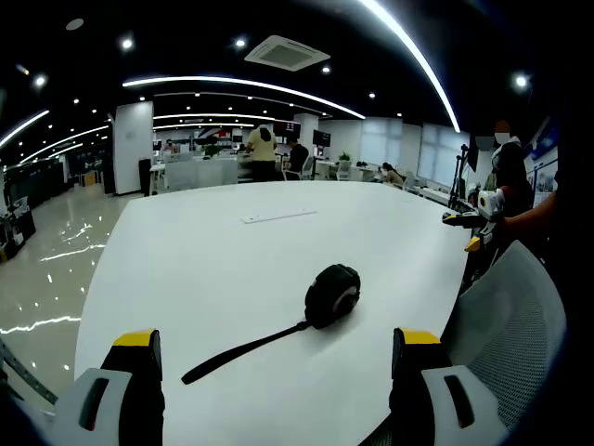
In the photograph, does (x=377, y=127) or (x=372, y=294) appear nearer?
(x=372, y=294)

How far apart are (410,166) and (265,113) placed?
16.790 ft

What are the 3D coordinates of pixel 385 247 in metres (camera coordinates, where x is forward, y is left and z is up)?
(0.504, -0.272, -0.032)

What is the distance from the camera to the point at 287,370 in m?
0.199

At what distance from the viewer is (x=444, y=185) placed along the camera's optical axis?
4.058m

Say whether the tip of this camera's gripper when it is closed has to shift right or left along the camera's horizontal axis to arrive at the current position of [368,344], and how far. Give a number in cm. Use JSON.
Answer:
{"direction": "right", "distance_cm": 11.1}

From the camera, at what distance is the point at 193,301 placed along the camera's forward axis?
286 mm

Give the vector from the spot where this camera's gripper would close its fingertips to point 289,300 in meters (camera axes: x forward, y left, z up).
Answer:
(0.197, 0.002, -0.047)

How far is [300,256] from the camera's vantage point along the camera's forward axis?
0.438 m

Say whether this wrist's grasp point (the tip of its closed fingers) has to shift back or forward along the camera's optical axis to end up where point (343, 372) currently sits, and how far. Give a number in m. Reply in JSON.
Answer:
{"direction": "forward", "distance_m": 0.080}

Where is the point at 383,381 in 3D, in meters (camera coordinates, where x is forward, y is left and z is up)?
(0.176, -0.120, -0.182)

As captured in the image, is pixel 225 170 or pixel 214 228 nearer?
pixel 214 228

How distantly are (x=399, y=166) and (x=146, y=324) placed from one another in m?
6.608

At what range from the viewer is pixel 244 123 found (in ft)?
18.829

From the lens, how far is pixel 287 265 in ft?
1.330

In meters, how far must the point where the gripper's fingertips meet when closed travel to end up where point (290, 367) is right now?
0.135

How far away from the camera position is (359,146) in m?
6.164

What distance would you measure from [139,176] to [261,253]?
527.0cm

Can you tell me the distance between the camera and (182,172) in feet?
3.636

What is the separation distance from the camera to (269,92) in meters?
4.574

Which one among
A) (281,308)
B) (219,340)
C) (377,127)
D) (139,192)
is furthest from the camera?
(377,127)

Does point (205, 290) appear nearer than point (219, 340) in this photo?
No

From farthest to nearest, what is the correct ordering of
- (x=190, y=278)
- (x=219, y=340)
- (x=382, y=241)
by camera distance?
(x=382, y=241) > (x=190, y=278) > (x=219, y=340)

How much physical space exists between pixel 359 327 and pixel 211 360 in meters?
0.216

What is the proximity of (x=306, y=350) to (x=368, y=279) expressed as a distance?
209mm

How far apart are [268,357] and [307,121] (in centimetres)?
730.0

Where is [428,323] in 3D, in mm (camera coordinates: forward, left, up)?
(254, -244, -152)
